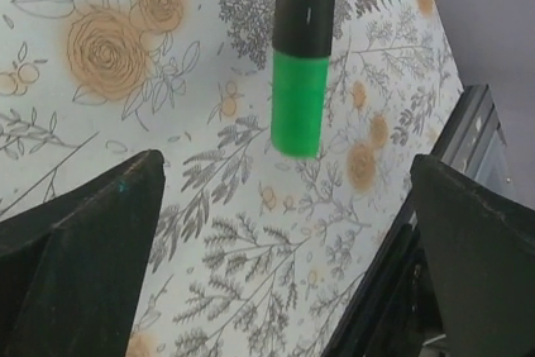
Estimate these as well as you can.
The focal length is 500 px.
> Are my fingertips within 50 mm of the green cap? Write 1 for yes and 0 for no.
1
